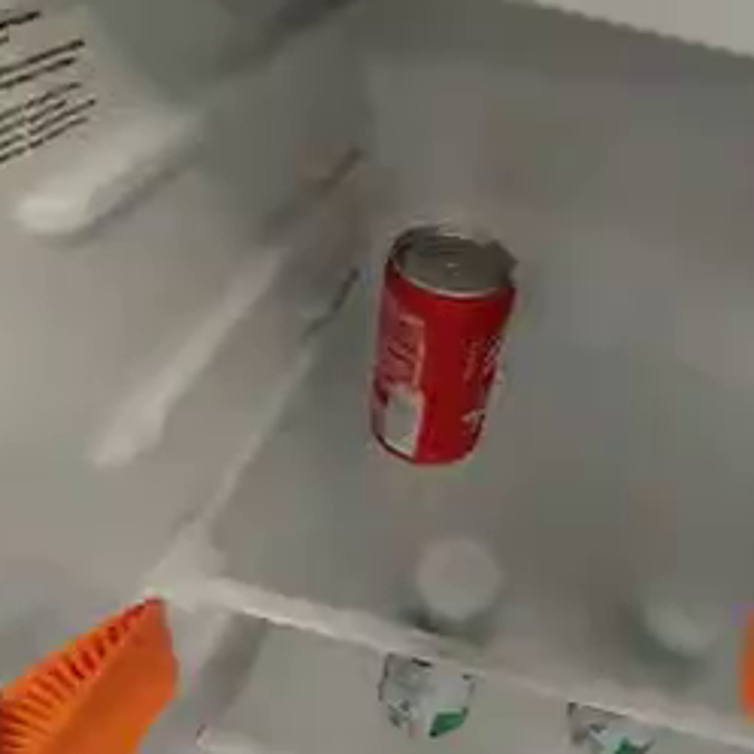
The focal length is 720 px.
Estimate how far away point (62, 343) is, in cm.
20.0
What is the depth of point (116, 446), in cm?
23.8
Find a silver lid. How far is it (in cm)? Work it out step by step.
Position in the image: (443, 258)
Edges: (392, 261), (513, 261)
Span in pixels = 513 - 392 = 121 px
Physical span ≈ 5.2 cm
Depth = focal length · physical span / span in pixels = 720 · 5.2 / 121 = 30.9 cm
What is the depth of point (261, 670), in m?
0.443
